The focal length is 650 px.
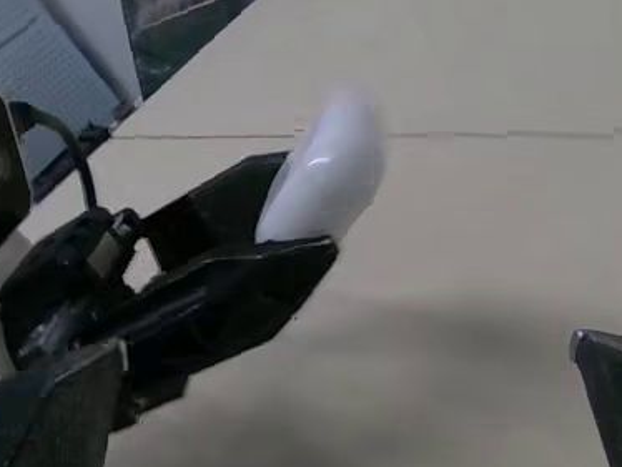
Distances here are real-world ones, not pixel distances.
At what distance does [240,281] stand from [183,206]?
0.077 m

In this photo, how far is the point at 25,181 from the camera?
0.690ft

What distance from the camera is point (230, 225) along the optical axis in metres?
0.219

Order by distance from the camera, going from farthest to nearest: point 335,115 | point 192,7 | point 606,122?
point 192,7, point 606,122, point 335,115

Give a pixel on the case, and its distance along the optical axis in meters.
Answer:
(325, 170), 0.166 meters

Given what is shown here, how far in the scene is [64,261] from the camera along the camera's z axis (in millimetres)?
193

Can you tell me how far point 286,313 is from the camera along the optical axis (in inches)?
6.59

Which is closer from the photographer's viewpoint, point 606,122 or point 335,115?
point 335,115

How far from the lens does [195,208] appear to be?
223 millimetres

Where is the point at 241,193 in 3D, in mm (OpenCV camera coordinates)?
(-23, -13, 216)

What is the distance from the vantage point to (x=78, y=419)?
3.19 inches

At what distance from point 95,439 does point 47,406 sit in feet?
0.053

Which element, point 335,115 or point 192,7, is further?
point 192,7

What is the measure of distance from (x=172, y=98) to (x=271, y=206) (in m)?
0.596

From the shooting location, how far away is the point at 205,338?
16.9 cm

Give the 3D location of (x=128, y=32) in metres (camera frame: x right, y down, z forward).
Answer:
(-0.347, -0.379, 1.265)

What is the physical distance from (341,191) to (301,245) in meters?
0.018

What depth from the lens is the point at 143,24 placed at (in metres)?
1.223
